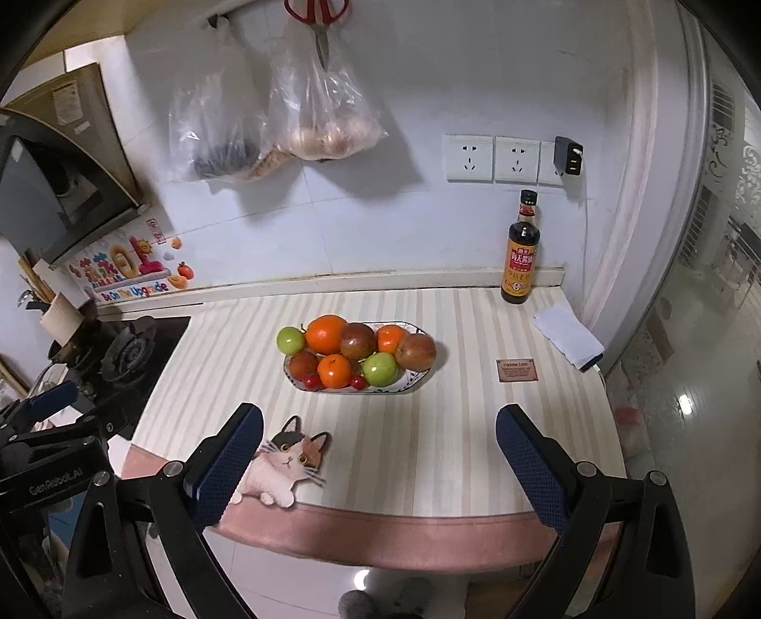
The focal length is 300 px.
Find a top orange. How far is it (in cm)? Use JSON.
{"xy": [323, 332], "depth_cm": 50.6}
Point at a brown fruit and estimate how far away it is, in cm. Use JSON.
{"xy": [416, 353], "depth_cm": 44.6}
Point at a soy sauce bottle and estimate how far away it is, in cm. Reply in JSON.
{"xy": [524, 235], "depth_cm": 47.3}
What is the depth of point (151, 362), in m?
0.616
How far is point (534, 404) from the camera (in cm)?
42.4
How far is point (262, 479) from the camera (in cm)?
40.1
